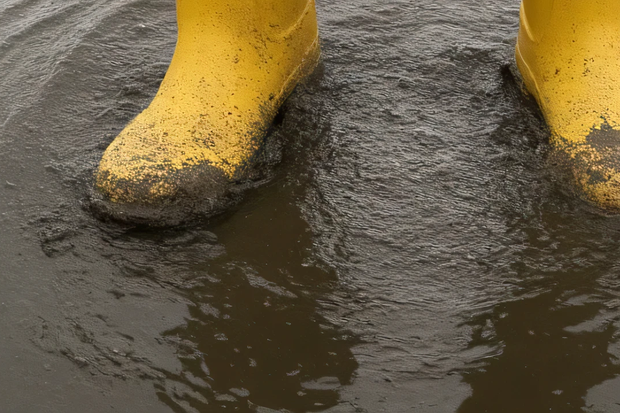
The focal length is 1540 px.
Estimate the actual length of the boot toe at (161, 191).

105 millimetres

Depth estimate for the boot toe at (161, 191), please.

1150 millimetres

